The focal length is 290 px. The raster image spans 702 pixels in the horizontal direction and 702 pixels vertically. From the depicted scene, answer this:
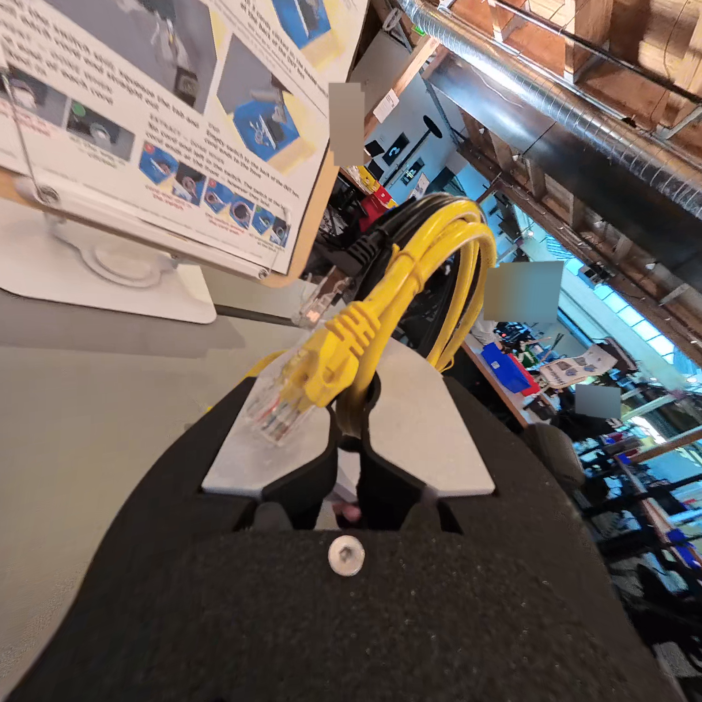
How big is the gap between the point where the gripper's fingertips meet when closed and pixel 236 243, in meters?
0.26

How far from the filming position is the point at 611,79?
3163 mm

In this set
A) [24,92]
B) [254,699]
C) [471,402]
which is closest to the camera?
[254,699]

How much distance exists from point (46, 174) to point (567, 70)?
512.1 centimetres

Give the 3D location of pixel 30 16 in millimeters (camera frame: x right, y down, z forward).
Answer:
(-210, -219, 193)

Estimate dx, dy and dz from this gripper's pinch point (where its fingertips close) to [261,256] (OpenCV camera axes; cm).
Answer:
(-11.1, -11.0, 22.7)

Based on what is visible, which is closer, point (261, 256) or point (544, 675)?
point (544, 675)

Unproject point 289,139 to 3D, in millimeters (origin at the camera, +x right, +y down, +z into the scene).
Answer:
(-72, -249, 346)

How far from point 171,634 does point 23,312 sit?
38.1cm

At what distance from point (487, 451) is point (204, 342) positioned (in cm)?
41.6

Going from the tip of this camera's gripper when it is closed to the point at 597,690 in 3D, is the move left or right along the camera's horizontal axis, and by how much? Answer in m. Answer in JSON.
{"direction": "right", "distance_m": 0.032}

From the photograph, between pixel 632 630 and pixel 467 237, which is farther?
pixel 467 237

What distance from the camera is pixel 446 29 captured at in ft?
13.20

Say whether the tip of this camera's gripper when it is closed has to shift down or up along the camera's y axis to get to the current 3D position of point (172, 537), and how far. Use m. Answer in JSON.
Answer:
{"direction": "down", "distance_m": 0.045}

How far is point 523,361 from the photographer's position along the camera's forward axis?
9.544 ft

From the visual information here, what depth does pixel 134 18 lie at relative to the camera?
0.23 metres

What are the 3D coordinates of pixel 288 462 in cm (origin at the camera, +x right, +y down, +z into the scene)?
(-1.5, 2.6, 6.8)

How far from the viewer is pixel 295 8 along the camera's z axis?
0.30 metres

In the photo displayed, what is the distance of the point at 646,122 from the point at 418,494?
16.048ft

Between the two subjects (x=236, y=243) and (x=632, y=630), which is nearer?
(x=632, y=630)

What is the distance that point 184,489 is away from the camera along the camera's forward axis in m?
0.06

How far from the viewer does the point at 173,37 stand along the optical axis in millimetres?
244

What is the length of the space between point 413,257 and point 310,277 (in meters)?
1.57

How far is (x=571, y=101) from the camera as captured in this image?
315.7 centimetres

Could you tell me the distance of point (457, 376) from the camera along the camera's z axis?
2085 mm

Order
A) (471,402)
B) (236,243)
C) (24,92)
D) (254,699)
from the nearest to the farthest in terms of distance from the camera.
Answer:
(254,699)
(471,402)
(24,92)
(236,243)

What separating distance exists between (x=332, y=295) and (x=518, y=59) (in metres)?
5.24
